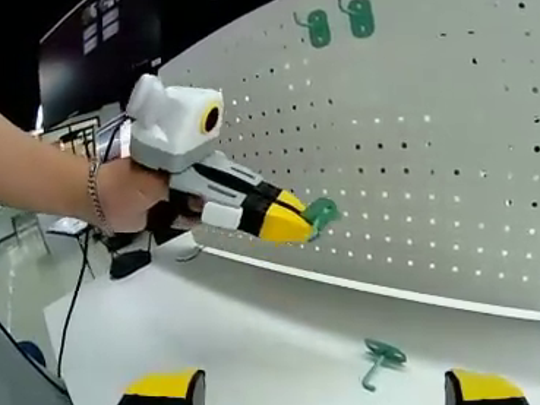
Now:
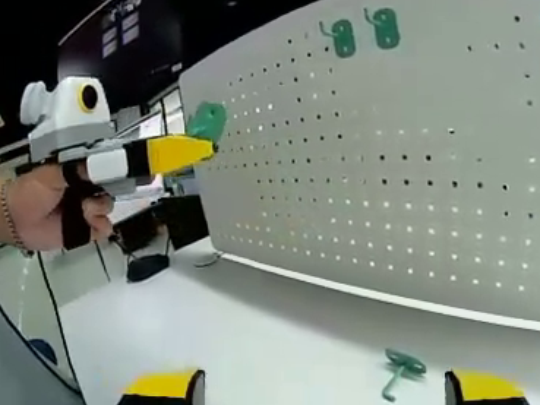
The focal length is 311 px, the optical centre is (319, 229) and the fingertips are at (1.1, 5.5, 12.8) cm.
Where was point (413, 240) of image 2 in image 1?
[391, 228]
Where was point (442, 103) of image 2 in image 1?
[418, 90]
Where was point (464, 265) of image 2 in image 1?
[443, 253]
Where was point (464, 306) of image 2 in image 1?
[443, 294]
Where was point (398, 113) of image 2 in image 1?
[374, 101]
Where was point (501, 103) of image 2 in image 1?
[478, 89]
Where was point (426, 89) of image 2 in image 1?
[401, 77]
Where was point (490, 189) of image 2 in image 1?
[467, 176]
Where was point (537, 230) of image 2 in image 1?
[516, 216]
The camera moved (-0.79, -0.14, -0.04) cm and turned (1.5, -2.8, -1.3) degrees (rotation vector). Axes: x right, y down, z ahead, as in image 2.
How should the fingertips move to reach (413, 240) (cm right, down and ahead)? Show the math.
In image 1: (391, 228)
Lens distortion: small
Corrected for the turn = (391, 228) rotated by (-1.5, 2.8, 1.3) degrees = (407, 238)
Disparity in x = 407 - 413 = -6 px, too small to triangulate
Depth by eye ≈ 33.0 cm
Right of the camera ≈ 10.3 cm
Down from the camera ≈ 1.3 cm
From the fingertips = (right, down, depth) - fingertips = (10.3, 1.3, 33.0) - (1.1, 5.5, 12.8) = (9.2, -4.2, 20.2) cm
Is that point where the fingertips would close? no
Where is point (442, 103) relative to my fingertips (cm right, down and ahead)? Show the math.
In image 1: (418, 90)
Lens distortion: too large to triangulate
Depth by eye ≈ 25.7 cm
Right of the camera ≈ 11.5 cm
Down from the camera ≈ -11.8 cm
From the fingertips = (right, down, depth) - fingertips = (11.5, -11.8, 25.7) - (1.1, 5.5, 12.8) = (10.4, -17.3, 12.9) cm
Is that point where the fingertips would close? no
